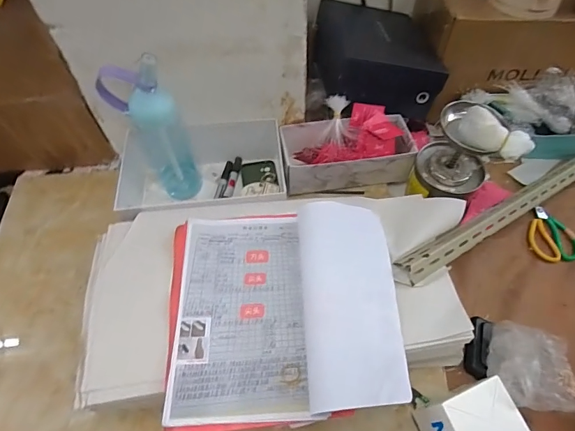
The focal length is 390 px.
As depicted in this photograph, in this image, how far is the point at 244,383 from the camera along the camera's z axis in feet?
1.754

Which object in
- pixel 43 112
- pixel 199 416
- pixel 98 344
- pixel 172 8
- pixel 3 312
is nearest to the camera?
pixel 199 416

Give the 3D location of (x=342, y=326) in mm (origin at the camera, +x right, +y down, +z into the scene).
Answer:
(77, 154, 535)

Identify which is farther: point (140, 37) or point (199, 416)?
point (140, 37)

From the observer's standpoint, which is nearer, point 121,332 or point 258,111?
point 121,332

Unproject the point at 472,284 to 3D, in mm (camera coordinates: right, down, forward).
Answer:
(366, 137, 738)

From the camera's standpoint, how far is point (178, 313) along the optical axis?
1.904ft

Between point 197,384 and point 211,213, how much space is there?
0.978 feet

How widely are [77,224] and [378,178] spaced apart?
63.1cm

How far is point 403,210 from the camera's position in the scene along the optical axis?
665 mm

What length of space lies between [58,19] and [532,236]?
96.8 cm

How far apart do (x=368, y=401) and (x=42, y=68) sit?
85.5cm

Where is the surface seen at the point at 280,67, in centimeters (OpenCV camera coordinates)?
(-1.2, -27.7, 72.6)

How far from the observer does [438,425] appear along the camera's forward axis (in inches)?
20.83

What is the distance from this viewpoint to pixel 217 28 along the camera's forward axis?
2.166 ft

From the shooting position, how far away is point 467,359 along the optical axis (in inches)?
25.79

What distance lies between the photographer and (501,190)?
2.864 ft

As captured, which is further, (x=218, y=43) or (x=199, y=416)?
(x=218, y=43)

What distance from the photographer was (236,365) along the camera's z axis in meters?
0.547

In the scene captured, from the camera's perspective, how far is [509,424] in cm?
50.4

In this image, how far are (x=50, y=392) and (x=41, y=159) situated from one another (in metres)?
0.524

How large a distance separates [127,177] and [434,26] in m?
0.797

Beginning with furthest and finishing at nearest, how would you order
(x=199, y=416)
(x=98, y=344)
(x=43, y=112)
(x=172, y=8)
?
(x=43, y=112) → (x=172, y=8) → (x=98, y=344) → (x=199, y=416)
